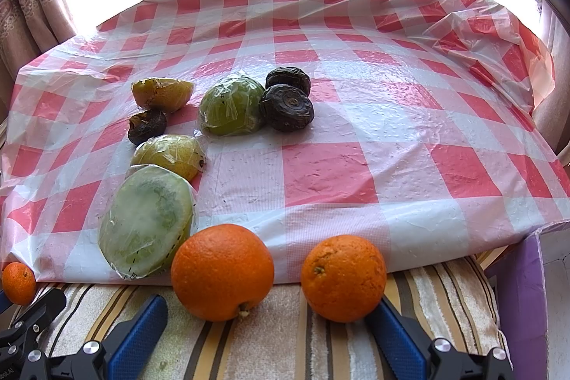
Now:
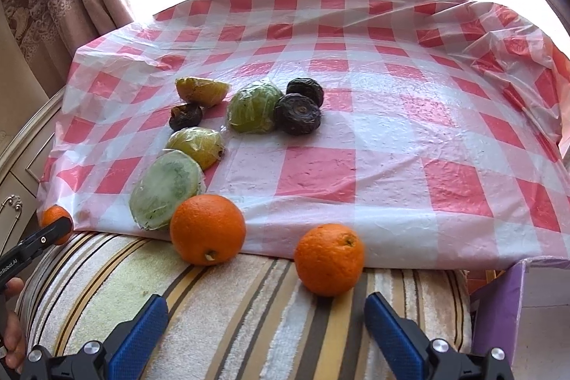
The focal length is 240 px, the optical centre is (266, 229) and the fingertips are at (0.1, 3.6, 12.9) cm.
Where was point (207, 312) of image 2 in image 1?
[260, 374]
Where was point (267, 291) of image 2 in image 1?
[320, 328]
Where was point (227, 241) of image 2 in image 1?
[261, 286]
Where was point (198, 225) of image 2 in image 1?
[222, 281]
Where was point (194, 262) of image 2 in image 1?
[221, 320]
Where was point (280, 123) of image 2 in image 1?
[270, 119]
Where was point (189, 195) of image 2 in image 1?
[183, 224]
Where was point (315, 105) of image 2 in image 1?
[306, 96]
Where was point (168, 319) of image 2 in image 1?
out of view
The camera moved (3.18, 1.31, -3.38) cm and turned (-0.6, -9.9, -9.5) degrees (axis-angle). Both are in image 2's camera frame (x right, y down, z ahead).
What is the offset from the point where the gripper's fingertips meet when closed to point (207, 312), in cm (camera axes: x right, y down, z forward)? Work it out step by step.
Match in image 1: (260, 374)
Lens distortion: large, but it mostly cancels out here
With the camera's turn undone = (260, 374) rotated by (0.6, 9.9, 9.5) degrees = (278, 371)
Shift in x = 278 - 207 = 71 px
Pixels from centre = 278 - 266 = 12 px
Depth = (focal length * move right - pixels from centre * move ahead) / shift = (240 * 3.18 - 12 * (-3.38)) / 71 = (763.2 - (-40.56)) / 71 = 803.76 / 71 = 11.3 cm
Right of the camera ≈ -3.0 cm
Down from the camera ≈ 4.2 cm
From the fingertips = (right, down, depth) - fingertips = (-3.0, 4.2, 11.3) - (0.1, 3.6, 12.9) = (-3.1, 0.6, -1.6) cm
Between the fingers? maybe
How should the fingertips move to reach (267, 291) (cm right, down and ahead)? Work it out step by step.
Match in image 1: (320, 328)
Lens distortion: small
With the camera's turn undone = (320, 328) rotated by (0.6, 9.9, 9.5) degrees = (347, 341)
Shift in x = 347 - 267 = 80 px
Pixels from centre = 347 - 266 = 81 px
Depth = (focal length * move right - pixels from centre * move ahead) / shift = (240 * 3.18 - 81 * (-3.38)) / 80 = (763.2 - (-273.78)) / 80 = 1036.98 / 80 = 13.0 cm
Right of the camera = (x - centre x) * depth / focal length = (267 - 266) * 13.0 / 240 = 0.1 cm
Down from the camera = (y - centre y) * depth / focal length = (291 - 229) * 13.0 / 240 = 3.4 cm
From the fingertips = (right, down, depth) - fingertips = (0.1, 3.4, 13.0) - (0.1, 3.6, 12.9) = (0.0, -0.2, 0.1) cm
Between the fingers? yes
